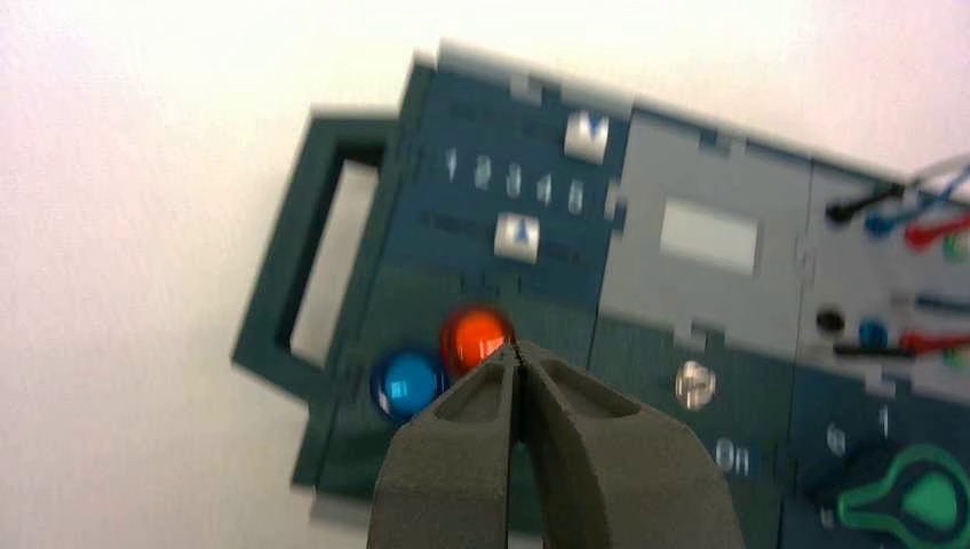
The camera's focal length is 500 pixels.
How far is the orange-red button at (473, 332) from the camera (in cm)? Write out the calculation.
True size ≈ 3.0 cm
Edges: (443, 356), (499, 313)
Apparent size = sqrt((499 - 443)^2 + (356 - 313)^2) = 71 px
Depth = focal length * true size / apparent size = 500 * 3.0 / 71 = 21.1 cm
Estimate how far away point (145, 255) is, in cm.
28.3
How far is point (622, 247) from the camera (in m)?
0.23
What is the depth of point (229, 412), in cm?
27.2
